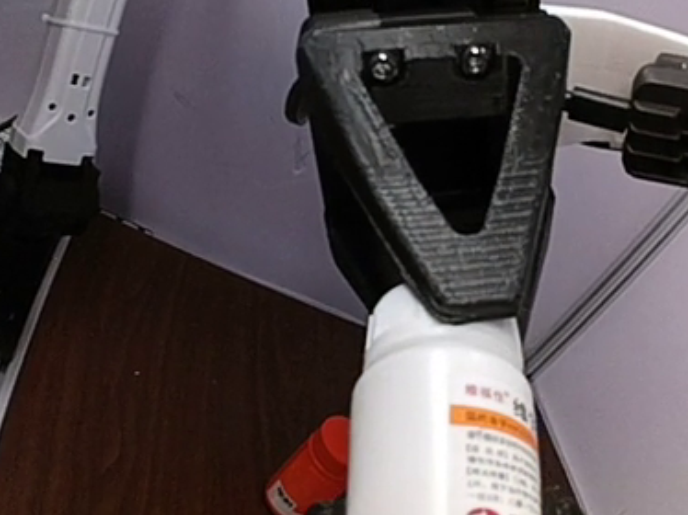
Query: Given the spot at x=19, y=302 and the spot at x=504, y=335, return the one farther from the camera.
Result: Farther: the spot at x=19, y=302
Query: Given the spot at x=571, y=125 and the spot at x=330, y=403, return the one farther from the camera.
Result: Farther: the spot at x=330, y=403
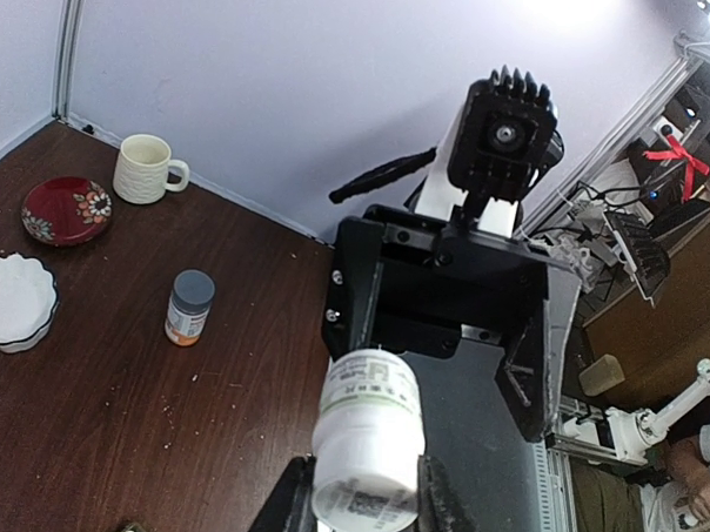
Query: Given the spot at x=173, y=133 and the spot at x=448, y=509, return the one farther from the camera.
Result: Farther: the spot at x=173, y=133
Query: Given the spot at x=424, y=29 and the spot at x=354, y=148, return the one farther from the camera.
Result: Farther: the spot at x=354, y=148
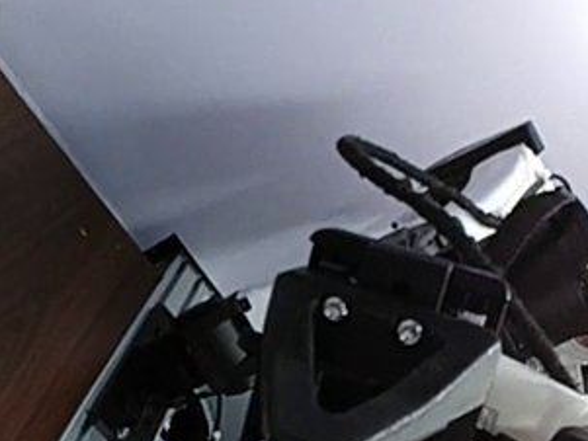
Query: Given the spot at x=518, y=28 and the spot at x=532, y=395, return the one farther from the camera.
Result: Farther: the spot at x=518, y=28
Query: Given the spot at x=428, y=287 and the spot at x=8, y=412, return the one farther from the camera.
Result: Farther: the spot at x=8, y=412
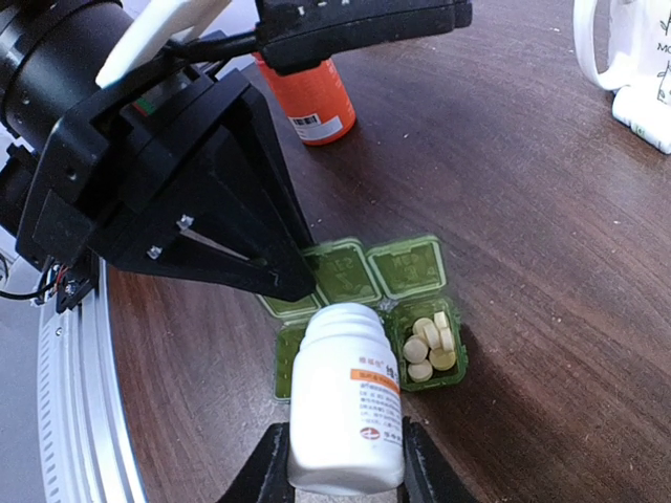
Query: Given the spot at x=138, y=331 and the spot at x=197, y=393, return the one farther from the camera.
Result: Farther: the spot at x=138, y=331
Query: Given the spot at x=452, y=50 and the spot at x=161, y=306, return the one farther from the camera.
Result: Farther: the spot at x=452, y=50
